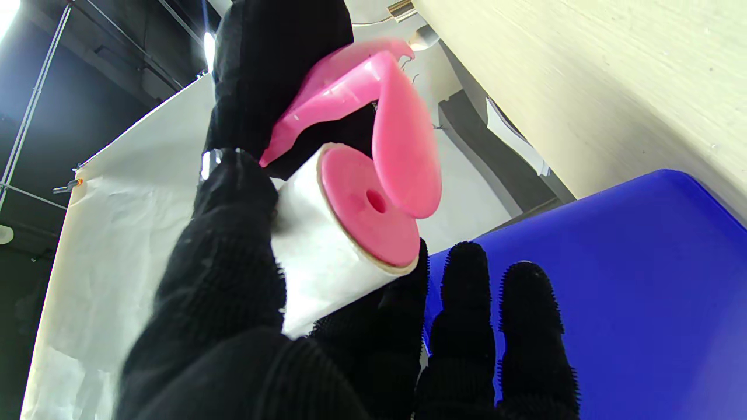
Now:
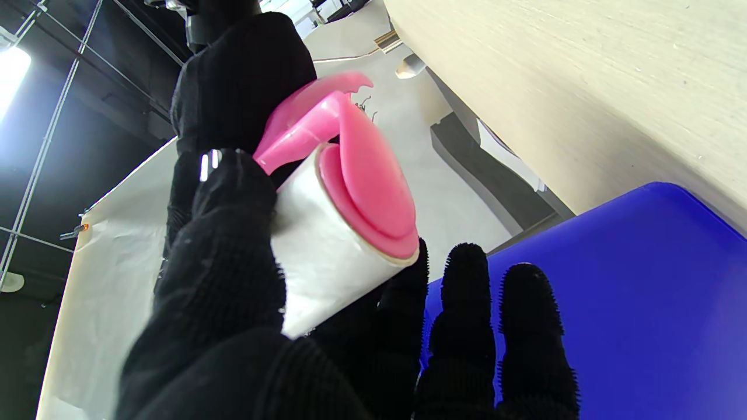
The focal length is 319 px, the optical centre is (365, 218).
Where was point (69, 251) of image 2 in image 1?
[59, 206]
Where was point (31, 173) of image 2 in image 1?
[21, 124]
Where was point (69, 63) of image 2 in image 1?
[60, 9]
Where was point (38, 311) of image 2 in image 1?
[28, 265]
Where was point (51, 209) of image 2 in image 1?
[42, 162]
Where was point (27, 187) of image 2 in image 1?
[16, 138]
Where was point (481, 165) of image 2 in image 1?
[486, 146]
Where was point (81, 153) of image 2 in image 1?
[73, 106]
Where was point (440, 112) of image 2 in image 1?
[450, 88]
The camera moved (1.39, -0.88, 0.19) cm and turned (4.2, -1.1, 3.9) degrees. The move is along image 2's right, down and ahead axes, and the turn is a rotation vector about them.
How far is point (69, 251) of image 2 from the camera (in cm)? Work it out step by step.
Same point in image 1: (59, 206)
Lens distortion: small
With the camera's turn undone = (59, 206) rotated by (-4.2, 1.1, -3.9) degrees = (71, 250)
Disparity in x = 71 - 69 = 2 px, too small to triangulate
Estimated depth ≈ 242.4 cm
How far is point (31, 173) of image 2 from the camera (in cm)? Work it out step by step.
Same point in image 1: (21, 124)
Lens distortion: too large to triangulate
Estimated depth ≈ 236.6 cm
